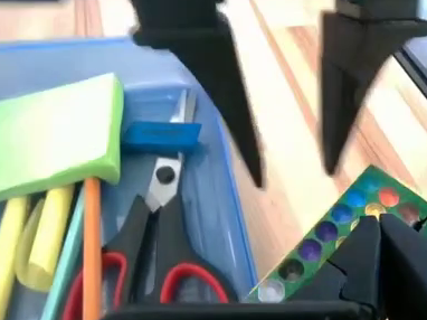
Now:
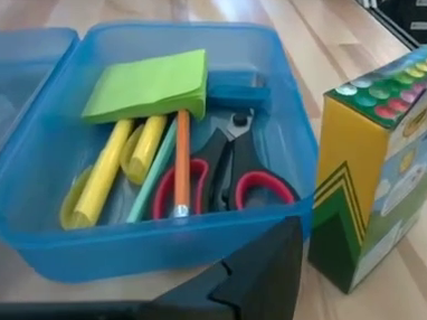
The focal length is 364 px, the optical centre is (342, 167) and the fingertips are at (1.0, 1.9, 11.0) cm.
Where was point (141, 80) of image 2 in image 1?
[31, 134]
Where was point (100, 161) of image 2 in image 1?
out of view
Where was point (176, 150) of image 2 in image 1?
[84, 243]
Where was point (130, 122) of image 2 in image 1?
[25, 199]
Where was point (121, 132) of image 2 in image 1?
[13, 220]
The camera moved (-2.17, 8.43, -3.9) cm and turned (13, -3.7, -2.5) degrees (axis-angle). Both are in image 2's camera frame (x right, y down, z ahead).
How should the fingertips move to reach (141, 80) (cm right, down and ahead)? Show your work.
Match in image 1: (31, 134)
Lens distortion: small
With the camera's turn undone = (31, 134) rotated by (-13, 3.7, 2.5) degrees = (69, 204)
Disparity in y = 204 − 80 = 124 px
Pixels from centre = 204 − 167 = 37 px
Depth = (focal length × move down − pixels from centre × move ahead) ÷ disparity = (364 × 8.43 − 37 × (-3.9)) ÷ 124 = (3068.52 − (-144.3)) ÷ 124 = 3212.82 ÷ 124 = 25.9 cm
Right of the camera ≈ -14.5 cm
Down from the camera ≈ -6.3 cm
Offset = (right, down, depth) − fingertips = (-14.5, -6.3, 25.9) − (1.0, 1.9, 11.0) = (-15.5, -8.2, 14.9) cm
Between the fingers? no
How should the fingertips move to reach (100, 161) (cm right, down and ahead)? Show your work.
Match in image 1: out of view, so can't triangulate
Depth ≈ 20.2 cm
Right of the camera ≈ -13.6 cm
Down from the camera ≈ -0.4 cm
Offset = (right, down, depth) − fingertips = (-13.6, -0.4, 20.2) − (1.0, 1.9, 11.0) = (-14.6, -2.3, 9.2) cm
Between the fingers? no
